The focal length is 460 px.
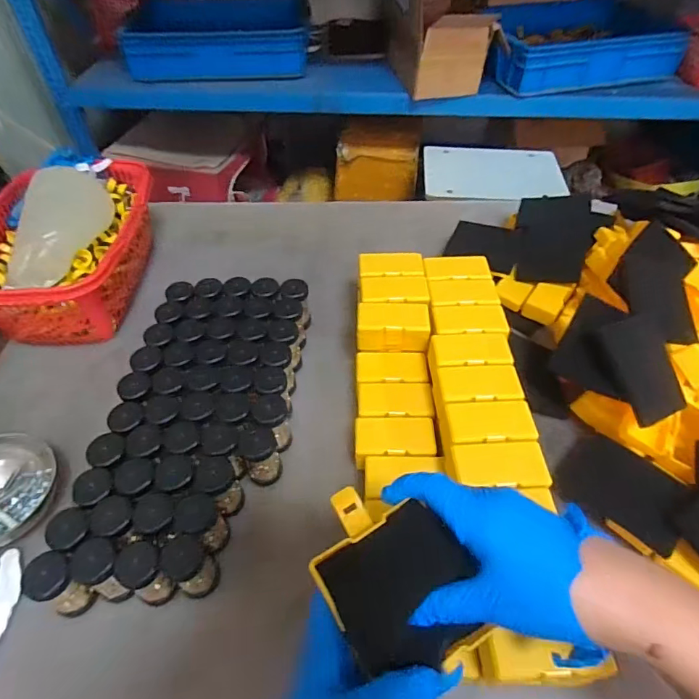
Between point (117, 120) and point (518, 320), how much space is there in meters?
1.410

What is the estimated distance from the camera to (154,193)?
1.350 m

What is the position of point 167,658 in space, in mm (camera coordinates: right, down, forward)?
(-153, 259, 389)

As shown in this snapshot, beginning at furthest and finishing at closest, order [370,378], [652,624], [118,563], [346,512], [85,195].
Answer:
[85,195] → [370,378] → [118,563] → [346,512] → [652,624]

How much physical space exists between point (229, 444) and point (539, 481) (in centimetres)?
27.9

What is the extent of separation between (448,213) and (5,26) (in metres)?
1.165

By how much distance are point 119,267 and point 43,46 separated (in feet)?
3.235

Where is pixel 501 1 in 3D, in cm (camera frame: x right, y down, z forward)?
(44.2, -101.3, 132.5)

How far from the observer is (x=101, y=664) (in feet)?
1.248

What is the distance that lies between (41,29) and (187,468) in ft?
4.138

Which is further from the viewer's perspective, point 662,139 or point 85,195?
point 662,139

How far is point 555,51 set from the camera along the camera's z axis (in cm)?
112.2

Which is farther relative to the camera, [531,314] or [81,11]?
[81,11]

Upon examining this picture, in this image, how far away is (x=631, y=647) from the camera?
215 millimetres

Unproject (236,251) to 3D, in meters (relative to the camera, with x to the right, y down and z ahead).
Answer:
(-0.171, -0.148, 0.691)

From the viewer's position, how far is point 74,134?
1.340 m

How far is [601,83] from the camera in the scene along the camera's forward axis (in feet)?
3.874

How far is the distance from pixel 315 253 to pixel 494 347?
12.96 inches

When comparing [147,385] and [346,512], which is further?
[147,385]

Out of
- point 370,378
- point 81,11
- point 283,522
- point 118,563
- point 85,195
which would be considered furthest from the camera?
point 81,11

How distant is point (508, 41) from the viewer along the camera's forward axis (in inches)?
43.85

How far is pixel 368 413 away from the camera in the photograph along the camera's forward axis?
486 mm

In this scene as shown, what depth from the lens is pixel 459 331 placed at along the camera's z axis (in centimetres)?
50.4
